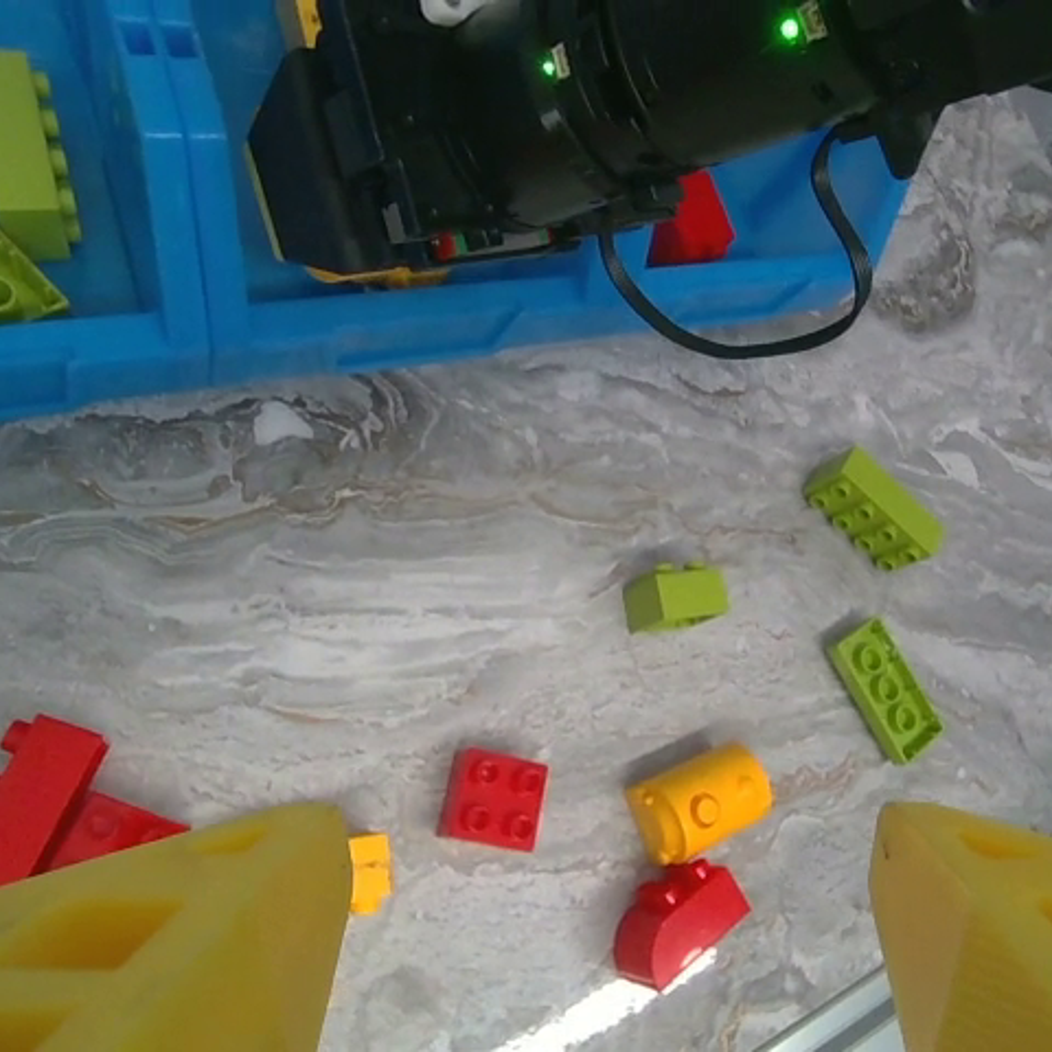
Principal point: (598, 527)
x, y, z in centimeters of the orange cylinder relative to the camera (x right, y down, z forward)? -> (3.9, 10.3, 32.5)
